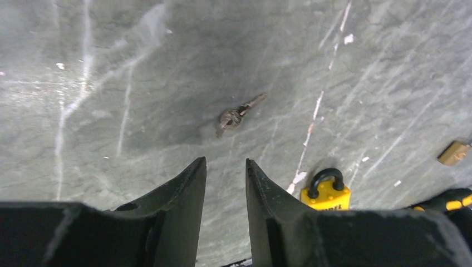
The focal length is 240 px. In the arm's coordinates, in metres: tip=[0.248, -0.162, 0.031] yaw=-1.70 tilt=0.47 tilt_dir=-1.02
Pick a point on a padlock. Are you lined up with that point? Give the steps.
Padlock: at (327, 194)
Spot straight below the gripper: (214, 142)
Error right in the picture: about 0.104 m
Error up in the picture: about -0.077 m
Picture right, in the arm's axes = (cos(yaw), sin(yaw)) = (cos(-1.70), sin(-1.70)) = (-0.129, -0.992)
Picture up, in the arm's axes = (-sin(yaw), cos(yaw)) = (0.992, -0.129)
Move = error right * picture right + error up * picture up = 0.104 * (-0.129, -0.992) + (-0.077) * (0.992, -0.129) = (-0.090, -0.093) m
New position = tip + move = (0.248, -0.162) + (-0.090, -0.093) = (0.158, -0.255) m
Length of the move = sqrt((-0.090)^2 + (-0.093)^2) = 0.129 m
Lined up (within 0.02 m)? 0.129 >= 0.02, so no
